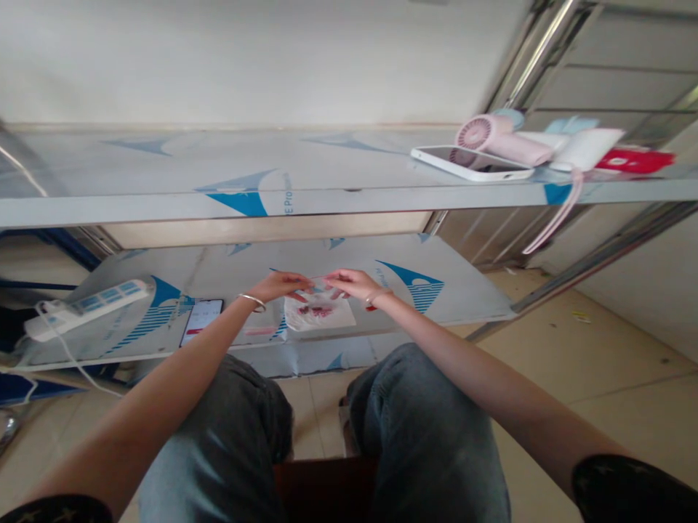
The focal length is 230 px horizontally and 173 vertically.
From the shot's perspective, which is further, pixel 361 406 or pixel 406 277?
pixel 406 277

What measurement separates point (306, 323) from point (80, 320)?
525 mm

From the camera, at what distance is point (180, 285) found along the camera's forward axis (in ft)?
1.978

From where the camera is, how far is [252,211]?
0.715 feet

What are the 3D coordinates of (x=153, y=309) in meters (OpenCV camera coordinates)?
(-0.504, 0.165, 0.532)

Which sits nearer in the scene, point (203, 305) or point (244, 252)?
point (203, 305)

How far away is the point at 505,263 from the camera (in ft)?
5.516

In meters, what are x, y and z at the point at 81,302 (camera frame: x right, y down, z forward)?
(-0.658, 0.133, 0.484)

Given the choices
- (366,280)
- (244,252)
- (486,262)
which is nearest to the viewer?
(366,280)

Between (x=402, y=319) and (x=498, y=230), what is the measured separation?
1.286m

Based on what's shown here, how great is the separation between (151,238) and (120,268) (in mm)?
169

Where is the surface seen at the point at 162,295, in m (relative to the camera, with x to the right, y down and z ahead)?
(-0.513, 0.124, 0.572)

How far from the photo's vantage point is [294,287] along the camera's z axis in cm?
40.0

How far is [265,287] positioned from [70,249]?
2.493 ft

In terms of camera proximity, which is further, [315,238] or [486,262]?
[486,262]

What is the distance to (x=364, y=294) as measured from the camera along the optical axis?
1.256ft

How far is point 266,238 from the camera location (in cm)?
83.3

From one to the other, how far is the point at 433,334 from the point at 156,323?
1.987 ft

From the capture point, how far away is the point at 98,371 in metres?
0.639

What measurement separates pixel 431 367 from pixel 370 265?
0.491 meters

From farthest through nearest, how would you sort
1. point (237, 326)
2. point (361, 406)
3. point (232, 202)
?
point (361, 406), point (237, 326), point (232, 202)

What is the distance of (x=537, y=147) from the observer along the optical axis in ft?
1.099

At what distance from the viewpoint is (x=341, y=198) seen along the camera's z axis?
0.230 meters
